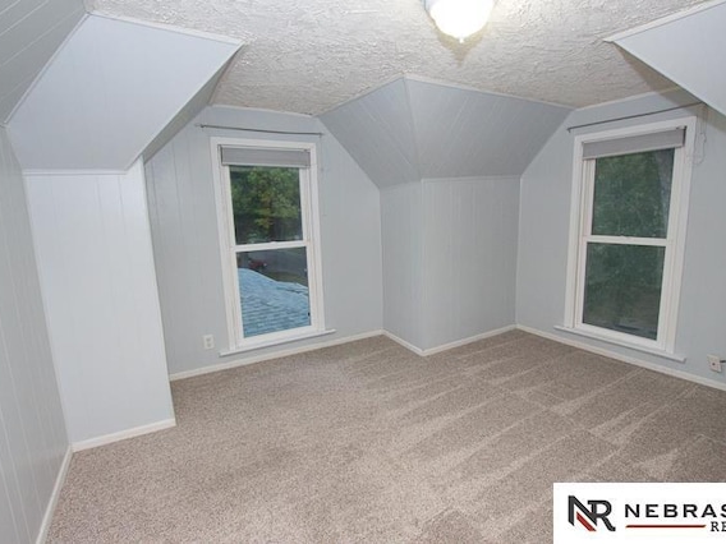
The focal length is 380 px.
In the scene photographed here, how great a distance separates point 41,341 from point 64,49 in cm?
139

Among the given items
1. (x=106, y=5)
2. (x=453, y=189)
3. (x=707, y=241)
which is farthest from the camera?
(x=453, y=189)

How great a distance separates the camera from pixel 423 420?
2387 millimetres

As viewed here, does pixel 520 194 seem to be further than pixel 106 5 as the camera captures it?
Yes

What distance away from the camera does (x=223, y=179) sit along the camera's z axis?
310cm

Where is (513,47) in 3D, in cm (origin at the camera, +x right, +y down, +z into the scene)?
(78, -116, 194)

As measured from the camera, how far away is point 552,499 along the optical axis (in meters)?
1.70

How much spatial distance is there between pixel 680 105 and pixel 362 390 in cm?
298

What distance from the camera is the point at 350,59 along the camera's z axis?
2083mm

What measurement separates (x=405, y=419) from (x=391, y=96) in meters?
2.11

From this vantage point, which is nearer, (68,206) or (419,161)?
(68,206)

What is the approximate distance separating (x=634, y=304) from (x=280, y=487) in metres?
3.04

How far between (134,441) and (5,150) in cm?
167

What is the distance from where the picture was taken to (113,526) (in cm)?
171

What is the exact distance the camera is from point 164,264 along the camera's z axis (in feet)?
9.73

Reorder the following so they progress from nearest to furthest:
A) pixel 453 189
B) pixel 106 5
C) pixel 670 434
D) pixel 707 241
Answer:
pixel 106 5
pixel 670 434
pixel 707 241
pixel 453 189

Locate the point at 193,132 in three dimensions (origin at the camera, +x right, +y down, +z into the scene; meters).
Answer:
(-1.27, -1.06, 2.94)

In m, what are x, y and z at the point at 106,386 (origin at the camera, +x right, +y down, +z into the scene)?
(-1.49, 0.67, 2.31)

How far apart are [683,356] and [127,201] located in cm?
389

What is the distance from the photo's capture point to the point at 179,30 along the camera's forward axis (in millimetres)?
1678

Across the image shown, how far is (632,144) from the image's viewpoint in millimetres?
2828

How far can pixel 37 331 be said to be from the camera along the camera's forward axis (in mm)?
1978

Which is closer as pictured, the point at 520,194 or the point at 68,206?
the point at 68,206
